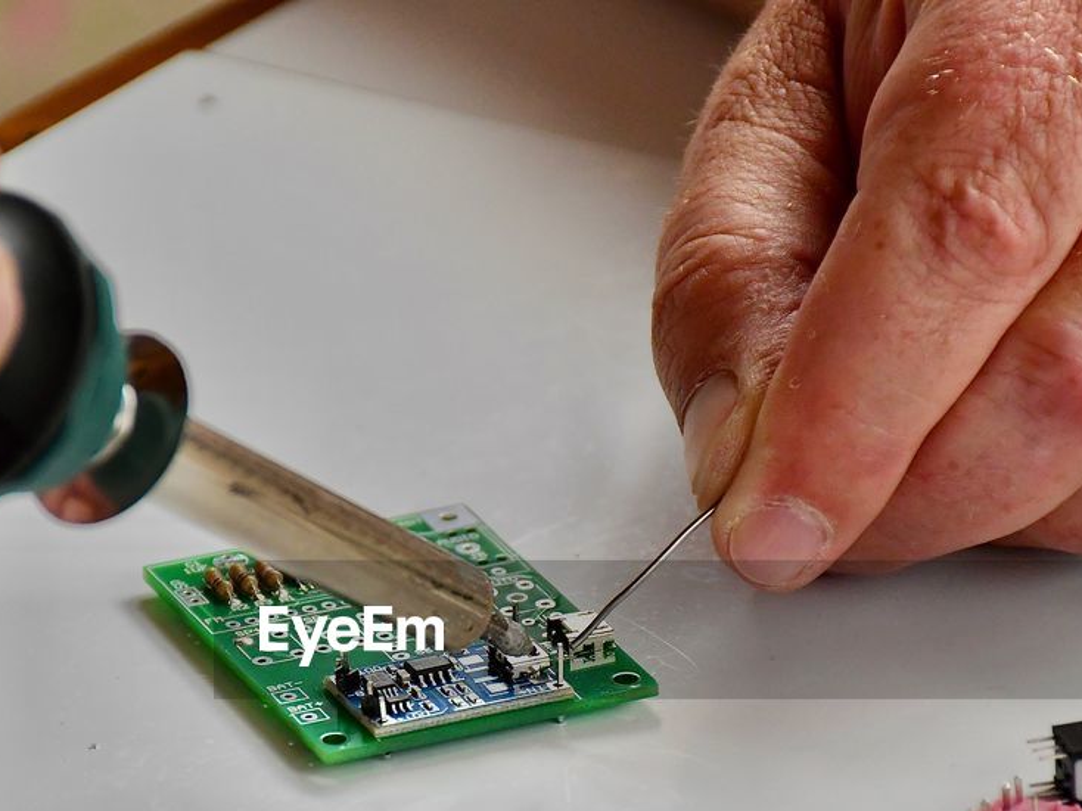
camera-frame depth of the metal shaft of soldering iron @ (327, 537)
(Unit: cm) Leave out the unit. 32.5
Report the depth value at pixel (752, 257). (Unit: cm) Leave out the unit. 43.6
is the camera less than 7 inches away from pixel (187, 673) No
